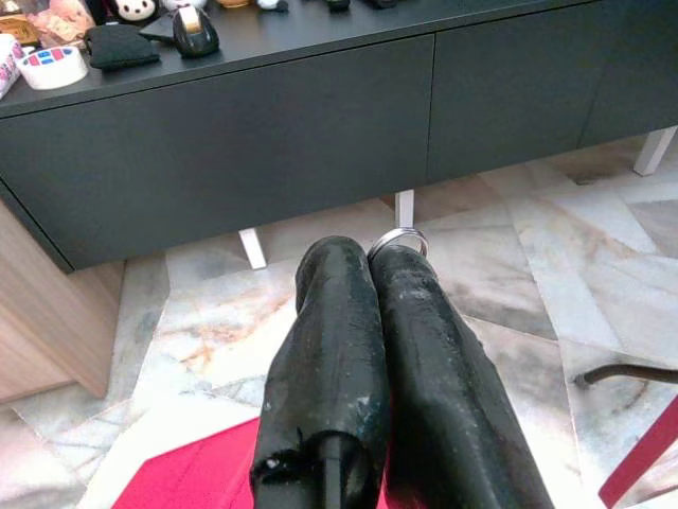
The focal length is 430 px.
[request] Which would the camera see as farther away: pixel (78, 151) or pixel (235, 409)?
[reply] pixel (235, 409)
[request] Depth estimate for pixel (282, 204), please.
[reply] 86.5 centimetres
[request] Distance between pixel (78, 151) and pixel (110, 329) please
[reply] 43.9 centimetres
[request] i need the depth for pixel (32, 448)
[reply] 81.5 centimetres
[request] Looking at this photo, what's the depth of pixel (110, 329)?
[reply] 95.5 centimetres
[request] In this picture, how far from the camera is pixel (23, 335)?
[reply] 70.7 centimetres
